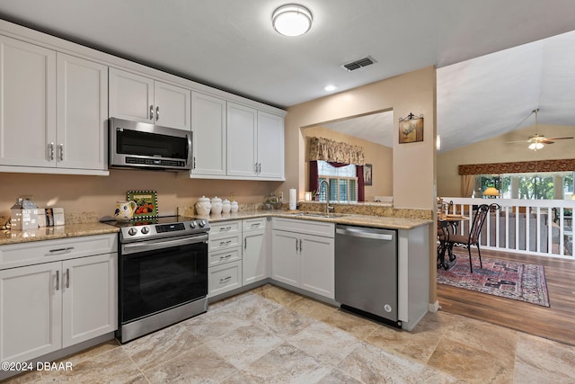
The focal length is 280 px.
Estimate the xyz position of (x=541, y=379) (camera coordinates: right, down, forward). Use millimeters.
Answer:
(1626, 1197, 1772)

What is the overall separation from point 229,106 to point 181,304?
2278mm

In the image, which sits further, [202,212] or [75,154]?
[202,212]

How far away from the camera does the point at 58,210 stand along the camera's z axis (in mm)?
2379

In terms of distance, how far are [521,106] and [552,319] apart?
239 inches

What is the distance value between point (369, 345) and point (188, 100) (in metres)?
2.92

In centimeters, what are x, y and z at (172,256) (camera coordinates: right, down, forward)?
(-102, 58, 247)

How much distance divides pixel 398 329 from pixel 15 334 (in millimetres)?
2818

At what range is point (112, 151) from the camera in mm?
2422

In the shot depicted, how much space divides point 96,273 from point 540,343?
11.5ft

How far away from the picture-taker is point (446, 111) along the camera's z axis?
18.9 ft

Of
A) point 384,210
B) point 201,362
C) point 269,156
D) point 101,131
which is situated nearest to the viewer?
point 201,362

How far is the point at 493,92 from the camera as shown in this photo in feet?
17.4

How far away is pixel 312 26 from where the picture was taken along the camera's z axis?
2.12 meters

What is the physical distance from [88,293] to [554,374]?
130 inches

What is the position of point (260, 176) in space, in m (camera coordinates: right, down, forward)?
(-0.38, -0.21, 3.83)

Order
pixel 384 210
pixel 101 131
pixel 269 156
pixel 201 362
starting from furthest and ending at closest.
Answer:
pixel 269 156, pixel 384 210, pixel 101 131, pixel 201 362

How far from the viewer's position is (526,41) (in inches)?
92.1

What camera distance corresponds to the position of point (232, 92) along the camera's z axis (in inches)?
141

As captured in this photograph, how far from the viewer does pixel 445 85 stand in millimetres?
4520

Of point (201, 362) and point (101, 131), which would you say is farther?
point (101, 131)

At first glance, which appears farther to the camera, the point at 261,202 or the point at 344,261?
the point at 261,202

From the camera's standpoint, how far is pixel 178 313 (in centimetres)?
253
